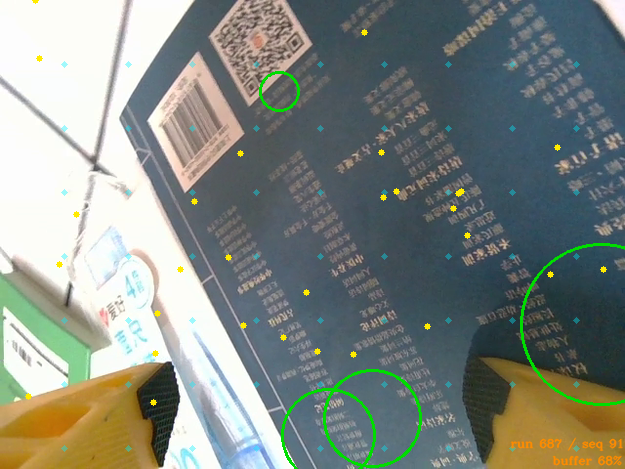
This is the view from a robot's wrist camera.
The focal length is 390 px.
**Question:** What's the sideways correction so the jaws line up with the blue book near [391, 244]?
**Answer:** right: 1.9 cm

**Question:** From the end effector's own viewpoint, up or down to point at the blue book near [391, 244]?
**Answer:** up

